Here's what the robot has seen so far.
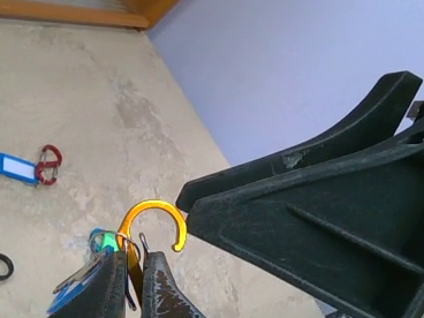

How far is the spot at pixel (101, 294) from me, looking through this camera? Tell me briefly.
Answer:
About 9.8 cm.
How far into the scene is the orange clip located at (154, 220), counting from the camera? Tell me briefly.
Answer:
Close to 50.2 cm.
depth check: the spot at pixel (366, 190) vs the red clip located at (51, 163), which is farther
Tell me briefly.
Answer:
The red clip located at (51, 163) lies farther out.
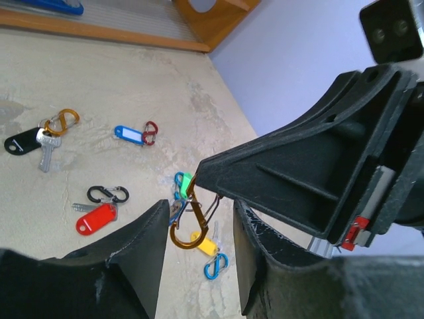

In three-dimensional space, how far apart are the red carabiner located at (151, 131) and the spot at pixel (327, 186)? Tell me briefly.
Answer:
The distance is about 31.8 cm.
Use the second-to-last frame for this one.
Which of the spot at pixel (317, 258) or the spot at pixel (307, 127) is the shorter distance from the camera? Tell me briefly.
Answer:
The spot at pixel (317, 258).
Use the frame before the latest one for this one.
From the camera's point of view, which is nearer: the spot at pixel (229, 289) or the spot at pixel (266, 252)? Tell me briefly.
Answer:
Closer: the spot at pixel (266, 252)
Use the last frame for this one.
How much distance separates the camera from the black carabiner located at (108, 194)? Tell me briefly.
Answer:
Around 31.5 cm.
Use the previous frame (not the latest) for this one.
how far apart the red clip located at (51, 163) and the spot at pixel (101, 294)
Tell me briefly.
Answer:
34.6 cm or so.
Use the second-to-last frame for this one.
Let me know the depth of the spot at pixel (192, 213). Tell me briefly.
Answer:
Somewhere near 15.9 cm.
